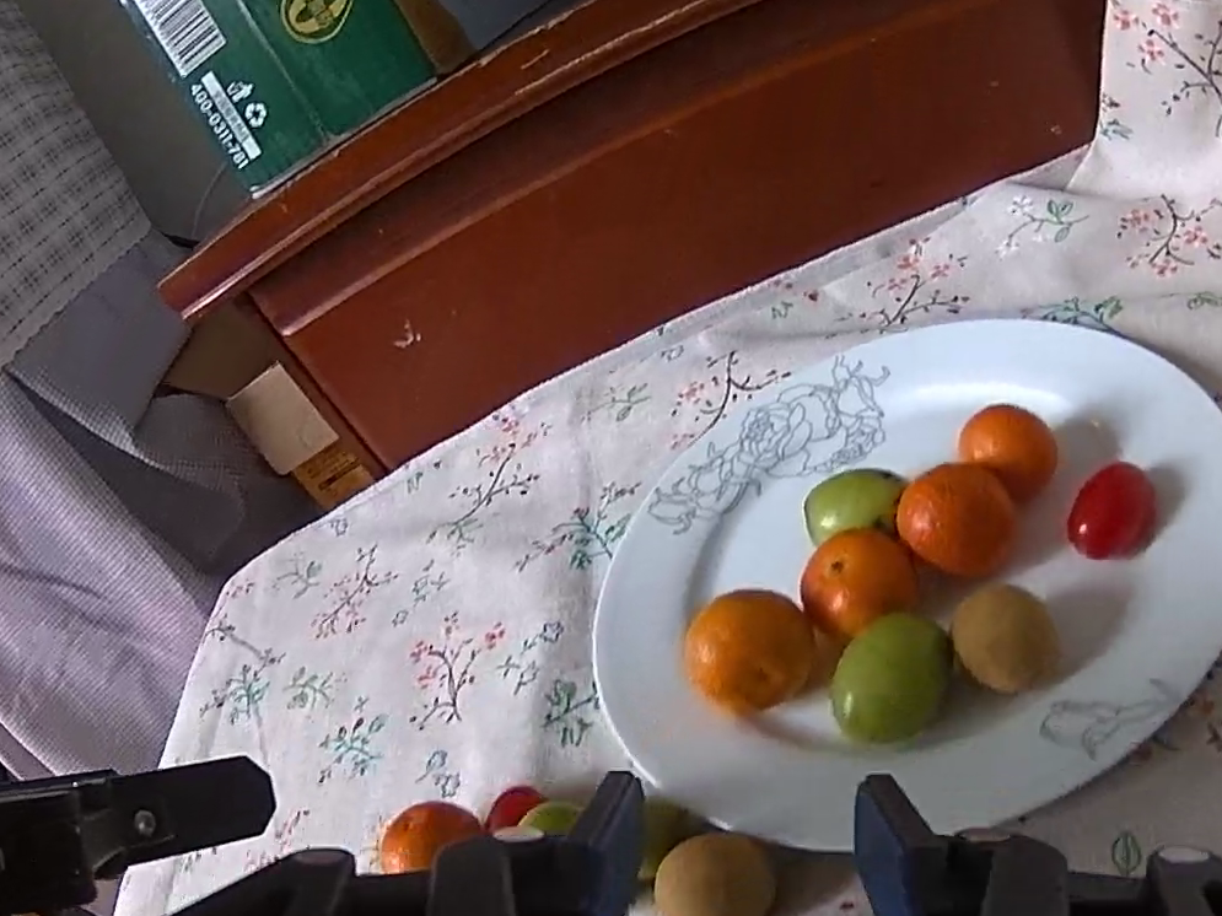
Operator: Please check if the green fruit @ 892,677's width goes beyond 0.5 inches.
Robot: Yes.
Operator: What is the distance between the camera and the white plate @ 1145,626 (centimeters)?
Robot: 21.4 centimeters.
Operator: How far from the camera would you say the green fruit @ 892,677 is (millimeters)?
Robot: 219 millimeters.
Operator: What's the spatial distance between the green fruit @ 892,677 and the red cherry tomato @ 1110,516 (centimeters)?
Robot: 7.5 centimeters.
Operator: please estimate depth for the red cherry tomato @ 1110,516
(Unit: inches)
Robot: 9.0 inches.
